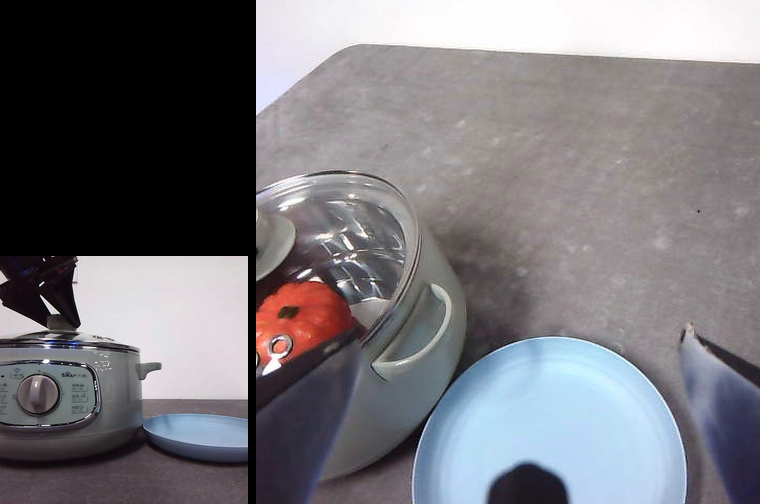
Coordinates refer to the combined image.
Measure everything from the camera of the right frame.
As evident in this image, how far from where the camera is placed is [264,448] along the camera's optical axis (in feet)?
0.291

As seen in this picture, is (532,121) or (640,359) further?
(532,121)

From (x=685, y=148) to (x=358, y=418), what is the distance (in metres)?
0.451

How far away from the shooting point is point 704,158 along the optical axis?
0.537 m

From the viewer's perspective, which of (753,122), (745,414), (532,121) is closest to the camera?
(745,414)

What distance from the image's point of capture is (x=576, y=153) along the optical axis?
0.597m

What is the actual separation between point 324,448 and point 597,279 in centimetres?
37.8

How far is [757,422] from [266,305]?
14.03 inches

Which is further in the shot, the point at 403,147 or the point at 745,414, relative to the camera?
the point at 403,147

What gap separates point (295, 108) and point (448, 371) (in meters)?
0.681

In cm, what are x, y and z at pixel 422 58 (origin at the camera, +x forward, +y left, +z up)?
(88.1, 15.8, 35.8)

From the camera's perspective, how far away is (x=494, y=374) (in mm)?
411

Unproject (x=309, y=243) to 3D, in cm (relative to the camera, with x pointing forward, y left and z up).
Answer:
(45.9, 19.0, 0.8)

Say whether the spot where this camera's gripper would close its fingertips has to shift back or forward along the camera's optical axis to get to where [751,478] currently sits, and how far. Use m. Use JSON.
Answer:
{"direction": "back", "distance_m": 0.036}

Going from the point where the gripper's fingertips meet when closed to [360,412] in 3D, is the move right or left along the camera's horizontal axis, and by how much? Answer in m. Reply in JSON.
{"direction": "left", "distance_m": 0.105}

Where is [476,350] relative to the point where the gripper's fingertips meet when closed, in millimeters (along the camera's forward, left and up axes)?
(313, 33, -67)

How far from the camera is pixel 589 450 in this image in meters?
0.362

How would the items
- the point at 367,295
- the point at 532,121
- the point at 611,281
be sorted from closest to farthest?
the point at 611,281
the point at 367,295
the point at 532,121

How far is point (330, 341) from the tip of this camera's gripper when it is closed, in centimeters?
5.0

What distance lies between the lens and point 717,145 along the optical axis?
0.544 m

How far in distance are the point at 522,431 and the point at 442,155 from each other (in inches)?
16.18

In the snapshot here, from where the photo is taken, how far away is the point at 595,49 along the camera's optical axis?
0.741 m

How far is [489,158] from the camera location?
63.2cm

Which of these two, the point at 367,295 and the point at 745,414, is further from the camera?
the point at 367,295

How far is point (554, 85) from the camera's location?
0.712 metres

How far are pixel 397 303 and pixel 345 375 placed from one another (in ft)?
0.699

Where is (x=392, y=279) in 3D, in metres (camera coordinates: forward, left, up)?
(0.479, 0.115, -0.027)
